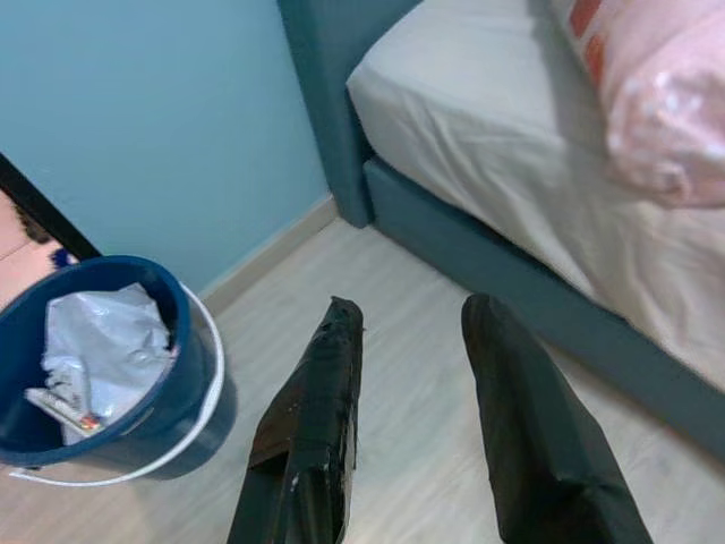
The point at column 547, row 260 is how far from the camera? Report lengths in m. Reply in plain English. The scene depth at the point at column 547, row 260 is 0.609 m.
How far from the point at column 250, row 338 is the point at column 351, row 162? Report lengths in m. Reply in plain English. Measured in 3D, the distance from the point at column 351, row 162 to the point at column 250, row 338 is 0.395 m.
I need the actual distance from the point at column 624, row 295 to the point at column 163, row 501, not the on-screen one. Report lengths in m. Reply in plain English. The 3D distance between the point at column 624, row 295 and the point at column 163, row 501 comes to 0.767 m.
